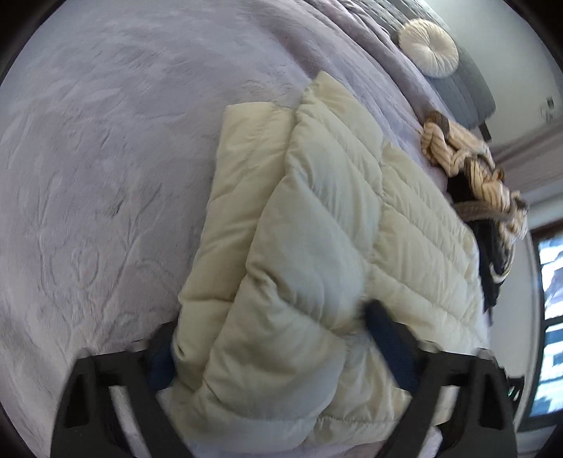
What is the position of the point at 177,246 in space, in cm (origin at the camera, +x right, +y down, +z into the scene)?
(-5.5, 0.4, 10.2)

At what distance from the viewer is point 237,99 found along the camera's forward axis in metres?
0.142

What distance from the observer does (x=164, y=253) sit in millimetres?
98

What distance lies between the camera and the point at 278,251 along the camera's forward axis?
0.243 ft

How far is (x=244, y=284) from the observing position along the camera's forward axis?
0.074 meters

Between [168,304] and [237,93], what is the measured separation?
0.157 m

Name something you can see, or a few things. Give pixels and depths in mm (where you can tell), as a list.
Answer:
- grey headboard (467, 80)
- cream quilted puffer jacket (317, 229): 84 mm
- lavender bed cover (106, 176): 85 mm
- striped cream garment (471, 165)
- round white cushion (429, 53)

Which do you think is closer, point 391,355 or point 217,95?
point 391,355

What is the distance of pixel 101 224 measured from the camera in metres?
0.081

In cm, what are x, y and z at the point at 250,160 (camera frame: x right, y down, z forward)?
(-1.6, -3.7, 9.6)

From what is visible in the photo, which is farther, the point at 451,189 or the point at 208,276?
the point at 451,189

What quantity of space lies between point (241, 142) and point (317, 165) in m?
0.041

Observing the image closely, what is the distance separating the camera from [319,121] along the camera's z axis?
0.334ft

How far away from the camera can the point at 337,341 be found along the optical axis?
0.092m

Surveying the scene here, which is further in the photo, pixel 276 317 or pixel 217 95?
pixel 217 95

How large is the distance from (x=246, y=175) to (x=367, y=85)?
39.5 cm

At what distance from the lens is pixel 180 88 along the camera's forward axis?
11.8cm

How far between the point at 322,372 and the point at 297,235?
2.34 inches
